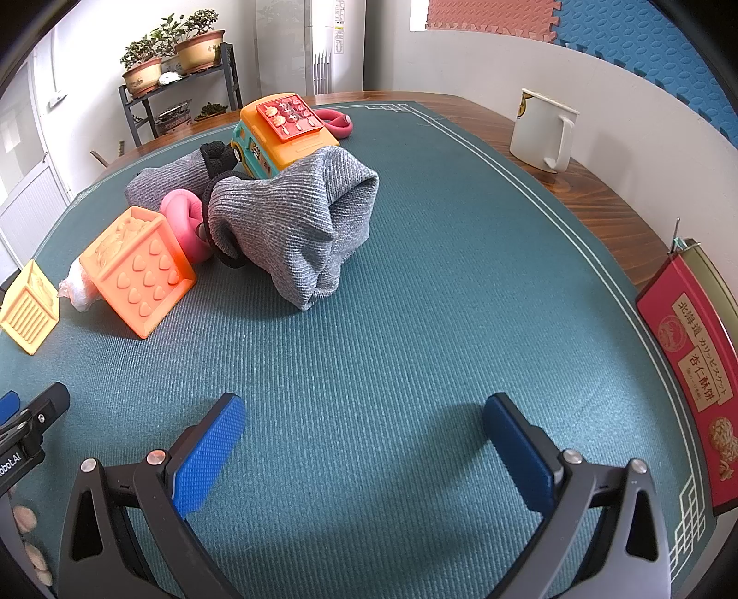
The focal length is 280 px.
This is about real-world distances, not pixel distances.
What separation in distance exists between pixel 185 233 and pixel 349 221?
3.84 inches

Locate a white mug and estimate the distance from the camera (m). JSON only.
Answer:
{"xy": [542, 131], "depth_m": 0.236}

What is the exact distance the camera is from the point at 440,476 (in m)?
0.094

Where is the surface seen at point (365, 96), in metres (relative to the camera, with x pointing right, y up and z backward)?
(0.009, 0.484, -0.495)

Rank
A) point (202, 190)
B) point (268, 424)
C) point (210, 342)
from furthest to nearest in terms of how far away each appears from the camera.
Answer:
point (202, 190)
point (210, 342)
point (268, 424)

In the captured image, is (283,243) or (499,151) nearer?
(283,243)

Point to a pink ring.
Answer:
(185,221)

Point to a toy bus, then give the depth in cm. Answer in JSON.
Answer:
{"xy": [277, 133], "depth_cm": 13.9}

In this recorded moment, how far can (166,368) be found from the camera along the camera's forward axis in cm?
12.0

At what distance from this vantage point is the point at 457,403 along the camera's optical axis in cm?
11.1

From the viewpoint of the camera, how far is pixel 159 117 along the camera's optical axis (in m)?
0.899

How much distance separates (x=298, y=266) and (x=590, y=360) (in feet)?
0.527

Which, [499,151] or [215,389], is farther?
[499,151]

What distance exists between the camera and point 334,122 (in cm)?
27.5

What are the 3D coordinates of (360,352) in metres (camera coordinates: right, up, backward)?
(-0.001, -0.018, -0.127)

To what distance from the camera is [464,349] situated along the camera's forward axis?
12.7 cm

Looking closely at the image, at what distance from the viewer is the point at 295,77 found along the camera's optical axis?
89.2 centimetres

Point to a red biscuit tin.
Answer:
[692, 382]

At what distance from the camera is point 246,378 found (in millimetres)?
119

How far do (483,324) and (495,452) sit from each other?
0.212ft

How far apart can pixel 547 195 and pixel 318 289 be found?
0.255m
